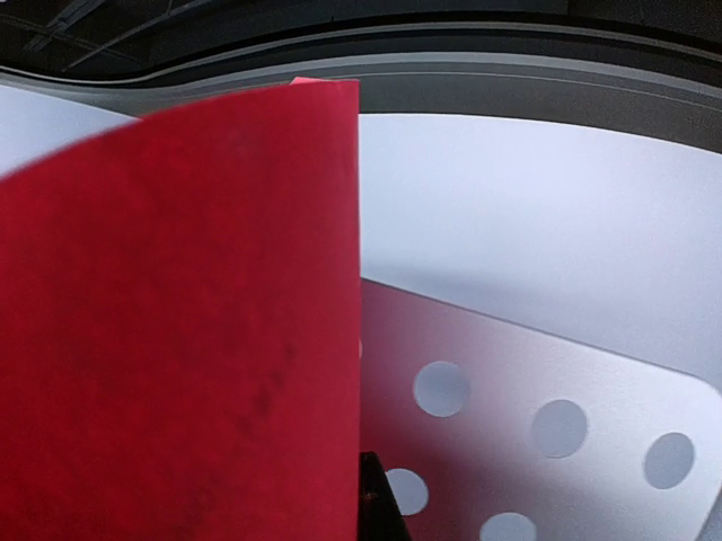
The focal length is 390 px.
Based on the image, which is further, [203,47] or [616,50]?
[203,47]

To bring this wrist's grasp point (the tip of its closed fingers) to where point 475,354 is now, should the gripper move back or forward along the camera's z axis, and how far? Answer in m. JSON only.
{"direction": "forward", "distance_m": 0.025}

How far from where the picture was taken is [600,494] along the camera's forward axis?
0.297ft

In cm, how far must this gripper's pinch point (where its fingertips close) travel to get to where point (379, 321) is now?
5.6

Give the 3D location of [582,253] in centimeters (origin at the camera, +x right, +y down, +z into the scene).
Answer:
(29.5, -2.4, 43.2)

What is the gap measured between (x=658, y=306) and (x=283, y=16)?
2.95 metres

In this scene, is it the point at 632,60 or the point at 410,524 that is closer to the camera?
the point at 410,524

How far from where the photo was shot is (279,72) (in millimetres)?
2720

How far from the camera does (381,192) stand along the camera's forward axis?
1.888 ft

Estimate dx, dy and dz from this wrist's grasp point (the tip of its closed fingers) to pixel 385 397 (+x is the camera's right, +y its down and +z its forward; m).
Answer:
(0.012, -0.008, 0.037)

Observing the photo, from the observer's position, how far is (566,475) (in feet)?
0.32

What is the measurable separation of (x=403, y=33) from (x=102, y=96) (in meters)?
3.02

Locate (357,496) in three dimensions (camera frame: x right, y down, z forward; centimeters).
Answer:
(0.1, 4.9, 7.4)

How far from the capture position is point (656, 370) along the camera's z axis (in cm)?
9.0

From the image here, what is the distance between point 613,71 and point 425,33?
1.23m

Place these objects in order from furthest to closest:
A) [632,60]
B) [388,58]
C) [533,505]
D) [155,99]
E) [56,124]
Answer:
[155,99], [388,58], [632,60], [56,124], [533,505]

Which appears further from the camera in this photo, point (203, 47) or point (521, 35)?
point (203, 47)

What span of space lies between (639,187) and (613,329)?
0.622ft

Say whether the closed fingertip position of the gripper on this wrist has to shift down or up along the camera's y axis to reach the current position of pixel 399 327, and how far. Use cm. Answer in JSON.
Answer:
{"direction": "up", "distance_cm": 3.3}

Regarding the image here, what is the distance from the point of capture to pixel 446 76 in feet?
7.57

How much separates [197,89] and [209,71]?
0.20 m

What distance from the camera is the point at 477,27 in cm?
196.0

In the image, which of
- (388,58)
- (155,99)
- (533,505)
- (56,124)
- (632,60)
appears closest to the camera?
(533,505)

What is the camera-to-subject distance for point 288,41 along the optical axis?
95.37 inches

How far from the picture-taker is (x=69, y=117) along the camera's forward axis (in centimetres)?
58.9

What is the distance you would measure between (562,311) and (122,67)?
14.347 feet

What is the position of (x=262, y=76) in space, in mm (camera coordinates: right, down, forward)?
(-707, -1565, 2777)
